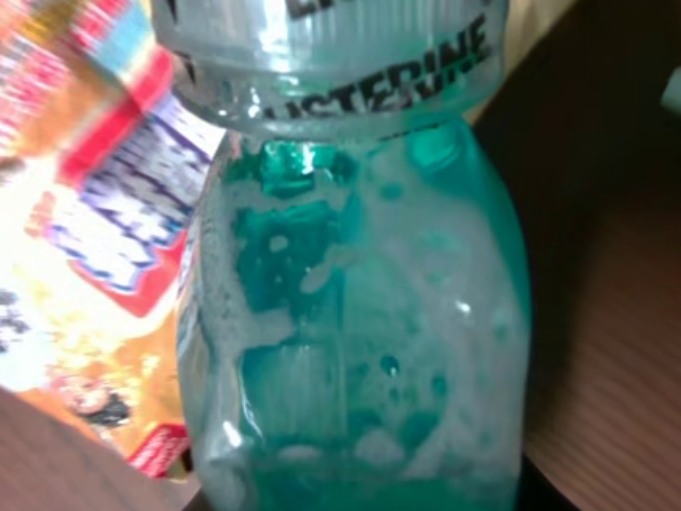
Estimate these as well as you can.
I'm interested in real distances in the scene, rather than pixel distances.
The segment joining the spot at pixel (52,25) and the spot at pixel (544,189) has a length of 14.0 cm.
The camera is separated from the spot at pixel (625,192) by 13.8 cm.
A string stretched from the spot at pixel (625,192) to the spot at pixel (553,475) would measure 9.1 cm.
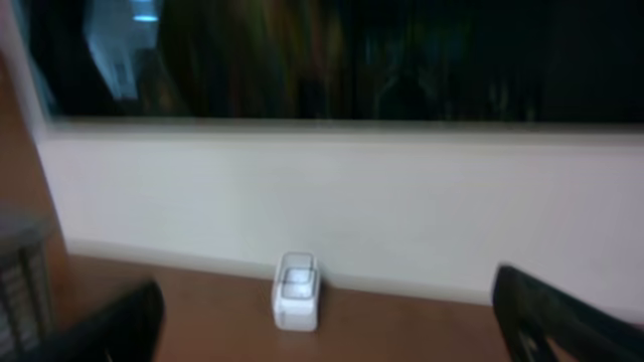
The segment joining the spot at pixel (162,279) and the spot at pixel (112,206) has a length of 25.7 cm.
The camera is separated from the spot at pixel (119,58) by 82.8 cm.
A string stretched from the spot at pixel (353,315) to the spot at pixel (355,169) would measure 32.1 cm.
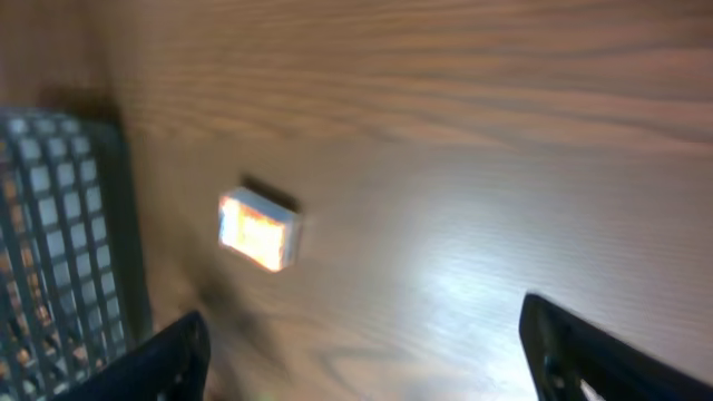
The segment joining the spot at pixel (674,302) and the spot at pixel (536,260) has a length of 7.3 cm.
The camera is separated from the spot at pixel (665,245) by 20.0 cm.
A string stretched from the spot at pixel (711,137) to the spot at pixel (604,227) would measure 6.6 cm.
